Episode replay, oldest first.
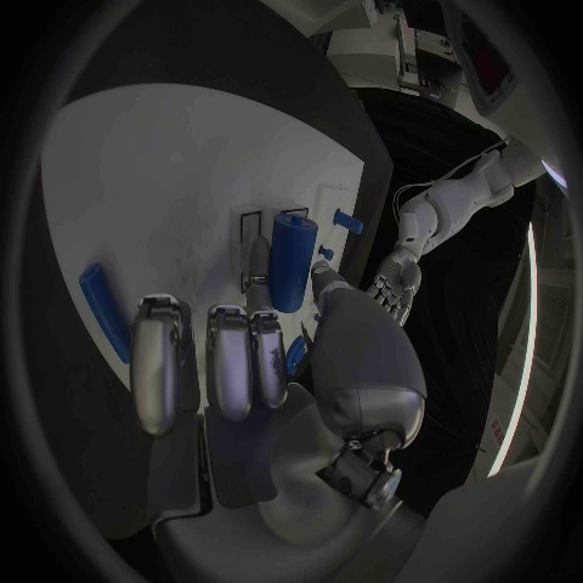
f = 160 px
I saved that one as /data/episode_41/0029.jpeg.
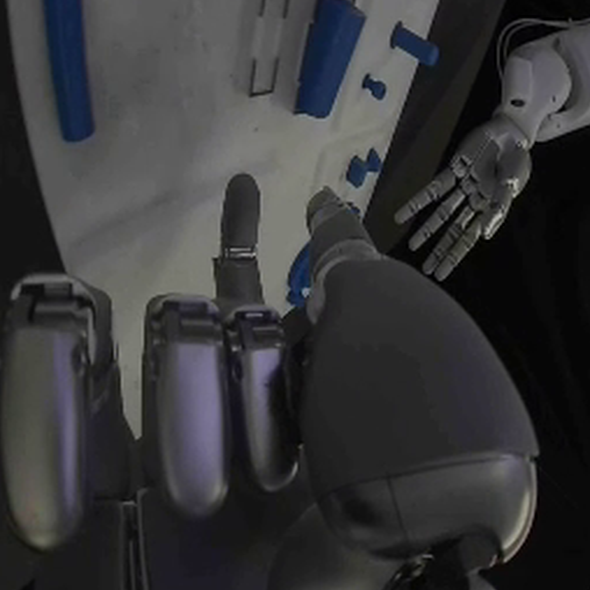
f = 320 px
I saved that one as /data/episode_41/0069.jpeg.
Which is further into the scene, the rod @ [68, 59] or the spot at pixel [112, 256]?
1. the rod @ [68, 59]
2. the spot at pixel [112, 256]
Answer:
2. the spot at pixel [112, 256]
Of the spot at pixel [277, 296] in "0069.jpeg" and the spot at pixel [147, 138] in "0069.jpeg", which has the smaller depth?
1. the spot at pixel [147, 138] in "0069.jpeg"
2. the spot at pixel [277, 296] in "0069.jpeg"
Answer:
1. the spot at pixel [147, 138] in "0069.jpeg"
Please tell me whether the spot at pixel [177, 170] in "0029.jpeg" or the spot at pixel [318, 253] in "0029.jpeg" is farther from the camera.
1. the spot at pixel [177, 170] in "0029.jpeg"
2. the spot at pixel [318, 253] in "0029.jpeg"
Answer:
2. the spot at pixel [318, 253] in "0029.jpeg"
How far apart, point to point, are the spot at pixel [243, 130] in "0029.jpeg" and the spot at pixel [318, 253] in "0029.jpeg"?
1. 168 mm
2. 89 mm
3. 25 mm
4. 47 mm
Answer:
1. 168 mm
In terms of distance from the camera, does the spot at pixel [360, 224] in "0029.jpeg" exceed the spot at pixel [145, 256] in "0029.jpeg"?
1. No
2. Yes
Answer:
2. Yes
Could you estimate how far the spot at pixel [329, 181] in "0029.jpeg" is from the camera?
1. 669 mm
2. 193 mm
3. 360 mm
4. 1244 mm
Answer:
2. 193 mm
